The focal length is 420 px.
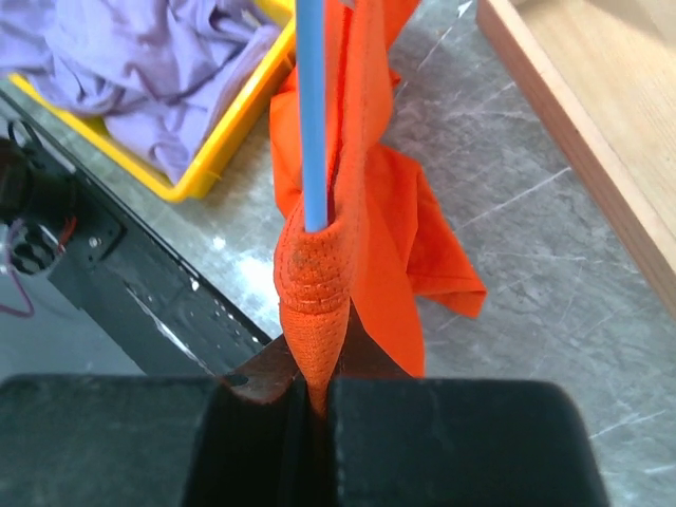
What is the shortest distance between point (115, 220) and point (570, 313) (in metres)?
0.516

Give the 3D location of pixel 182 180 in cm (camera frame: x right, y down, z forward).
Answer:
(-16.9, -7.3, 42.5)

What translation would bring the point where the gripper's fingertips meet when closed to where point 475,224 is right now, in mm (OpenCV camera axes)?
(138, -46, 274)

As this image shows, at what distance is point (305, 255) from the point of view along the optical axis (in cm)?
7.7

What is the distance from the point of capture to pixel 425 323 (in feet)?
1.383

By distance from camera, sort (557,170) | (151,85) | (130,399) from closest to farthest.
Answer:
(130,399), (557,170), (151,85)

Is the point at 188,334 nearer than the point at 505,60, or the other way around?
the point at 505,60

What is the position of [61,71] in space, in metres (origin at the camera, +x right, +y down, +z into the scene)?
(-0.338, -0.214, 0.488)

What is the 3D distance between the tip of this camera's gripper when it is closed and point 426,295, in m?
0.283

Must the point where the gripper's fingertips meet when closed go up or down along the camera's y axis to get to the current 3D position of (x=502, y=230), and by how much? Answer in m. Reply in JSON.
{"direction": "up", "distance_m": 0.039}

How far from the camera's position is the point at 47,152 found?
53.8 cm

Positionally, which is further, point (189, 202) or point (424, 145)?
point (189, 202)

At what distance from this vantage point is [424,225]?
1.394 ft

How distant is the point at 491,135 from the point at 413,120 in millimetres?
83

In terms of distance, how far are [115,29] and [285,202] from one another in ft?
0.839

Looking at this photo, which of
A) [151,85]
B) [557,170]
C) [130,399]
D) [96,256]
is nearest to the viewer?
[130,399]

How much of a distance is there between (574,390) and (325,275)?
399 millimetres

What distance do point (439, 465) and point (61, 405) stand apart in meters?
0.030

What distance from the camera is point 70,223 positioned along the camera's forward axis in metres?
0.509

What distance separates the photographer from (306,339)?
84 millimetres

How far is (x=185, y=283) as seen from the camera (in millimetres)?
478

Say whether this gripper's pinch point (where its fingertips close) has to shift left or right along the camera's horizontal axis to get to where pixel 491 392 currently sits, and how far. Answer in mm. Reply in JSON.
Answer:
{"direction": "right", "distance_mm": 17}

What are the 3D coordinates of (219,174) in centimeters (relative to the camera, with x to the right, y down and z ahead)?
(-14.8, -8.9, 48.3)

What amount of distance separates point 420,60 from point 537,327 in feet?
1.010

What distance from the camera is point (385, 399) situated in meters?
0.033

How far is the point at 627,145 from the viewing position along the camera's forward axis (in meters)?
0.400

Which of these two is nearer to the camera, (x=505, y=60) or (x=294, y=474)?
(x=294, y=474)
